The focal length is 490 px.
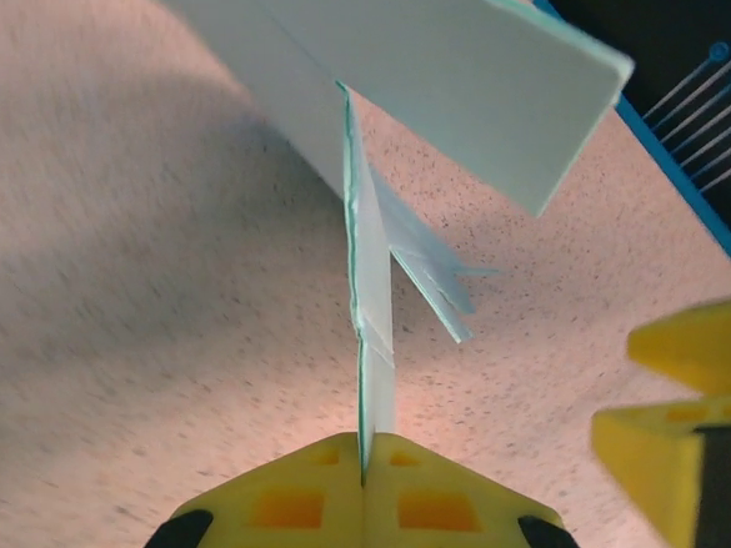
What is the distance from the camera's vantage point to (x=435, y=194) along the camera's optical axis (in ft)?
1.300

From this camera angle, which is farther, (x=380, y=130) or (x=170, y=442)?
(x=380, y=130)

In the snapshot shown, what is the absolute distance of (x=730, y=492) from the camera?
4.47 inches

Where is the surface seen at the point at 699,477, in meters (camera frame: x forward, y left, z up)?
(0.117, -0.081, -0.049)

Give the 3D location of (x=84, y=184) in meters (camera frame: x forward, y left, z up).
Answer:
(0.295, 0.173, 0.055)

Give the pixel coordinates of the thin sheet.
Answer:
[369, 311]

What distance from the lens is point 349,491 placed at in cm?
6.8

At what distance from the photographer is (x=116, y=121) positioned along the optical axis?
1.065ft

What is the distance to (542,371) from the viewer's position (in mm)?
349

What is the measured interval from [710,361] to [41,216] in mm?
353

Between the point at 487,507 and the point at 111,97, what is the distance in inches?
14.28

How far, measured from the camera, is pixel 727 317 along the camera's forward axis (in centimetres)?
20.8

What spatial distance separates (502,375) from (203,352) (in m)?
0.198

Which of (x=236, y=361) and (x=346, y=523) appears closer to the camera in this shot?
(x=346, y=523)

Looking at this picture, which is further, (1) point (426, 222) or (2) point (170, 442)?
(1) point (426, 222)

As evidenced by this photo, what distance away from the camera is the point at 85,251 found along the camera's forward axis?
0.905 ft

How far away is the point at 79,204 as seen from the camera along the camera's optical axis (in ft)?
0.944

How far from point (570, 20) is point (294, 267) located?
0.559 metres
